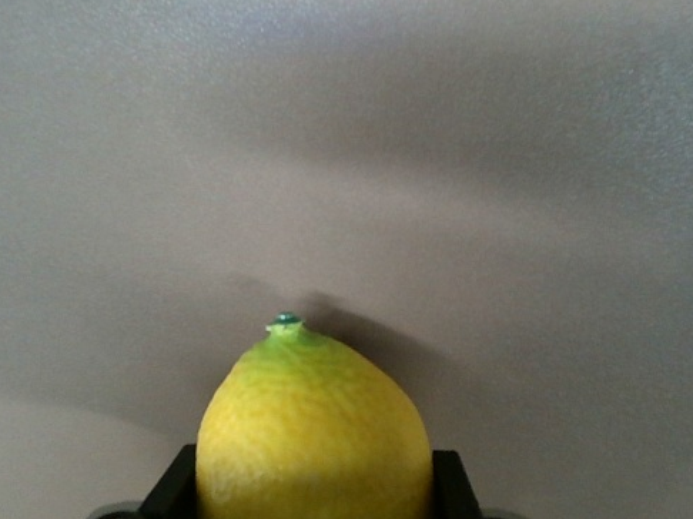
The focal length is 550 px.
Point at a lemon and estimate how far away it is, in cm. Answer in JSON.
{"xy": [314, 465], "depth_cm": 12.0}
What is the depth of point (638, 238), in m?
0.143
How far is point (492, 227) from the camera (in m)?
0.145
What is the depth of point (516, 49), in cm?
12.8
